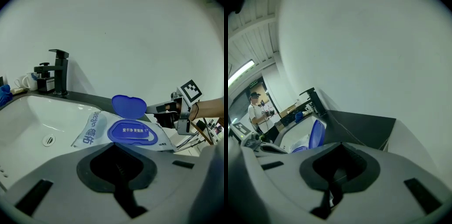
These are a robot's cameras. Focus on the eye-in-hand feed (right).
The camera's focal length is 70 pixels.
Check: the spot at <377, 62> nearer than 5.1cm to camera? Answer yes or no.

no

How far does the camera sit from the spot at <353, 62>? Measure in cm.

14.1cm

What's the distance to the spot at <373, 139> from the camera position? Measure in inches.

5.1in

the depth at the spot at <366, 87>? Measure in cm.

16.1cm

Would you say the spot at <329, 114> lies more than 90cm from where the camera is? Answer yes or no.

no

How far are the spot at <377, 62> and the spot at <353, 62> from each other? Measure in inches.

2.5in

